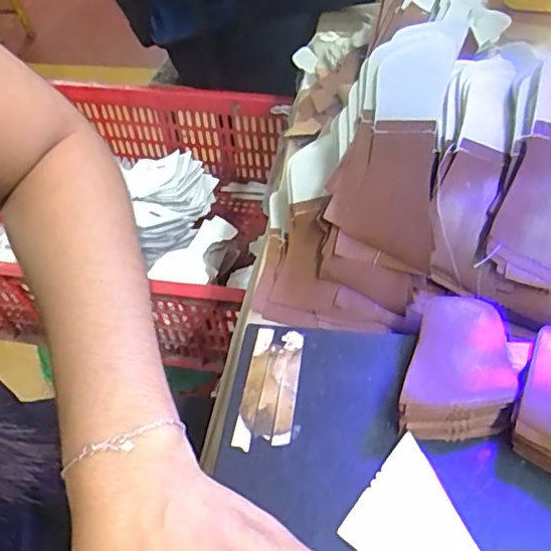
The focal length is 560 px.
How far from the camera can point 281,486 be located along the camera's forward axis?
11.78 inches

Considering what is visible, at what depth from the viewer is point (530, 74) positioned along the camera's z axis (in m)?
0.364

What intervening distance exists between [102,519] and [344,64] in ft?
1.590

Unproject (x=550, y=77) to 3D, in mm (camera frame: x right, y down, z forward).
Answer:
(175, -126, 349)

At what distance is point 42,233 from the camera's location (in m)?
0.298

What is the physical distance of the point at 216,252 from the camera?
2.912ft

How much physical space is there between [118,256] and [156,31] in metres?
0.739

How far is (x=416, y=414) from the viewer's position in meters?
0.299

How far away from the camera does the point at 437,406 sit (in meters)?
0.298

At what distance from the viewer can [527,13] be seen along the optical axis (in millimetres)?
669

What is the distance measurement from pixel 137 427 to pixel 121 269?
0.281 ft

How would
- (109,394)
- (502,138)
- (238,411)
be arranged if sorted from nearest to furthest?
(109,394)
(238,411)
(502,138)

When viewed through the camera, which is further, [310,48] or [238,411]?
[310,48]

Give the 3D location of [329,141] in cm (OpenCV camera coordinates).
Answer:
(4.3, -10.6, 44.1)

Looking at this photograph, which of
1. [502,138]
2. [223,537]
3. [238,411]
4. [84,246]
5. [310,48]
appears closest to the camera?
[223,537]

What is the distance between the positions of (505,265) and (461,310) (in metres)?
0.048

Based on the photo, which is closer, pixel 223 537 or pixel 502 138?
pixel 223 537

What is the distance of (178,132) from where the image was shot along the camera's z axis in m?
0.993

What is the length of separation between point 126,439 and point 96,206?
0.427 feet

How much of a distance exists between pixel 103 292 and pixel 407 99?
0.239 m

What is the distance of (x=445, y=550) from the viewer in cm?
27.3

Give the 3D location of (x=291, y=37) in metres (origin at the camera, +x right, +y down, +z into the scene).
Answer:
(0.021, -0.324, 0.763)
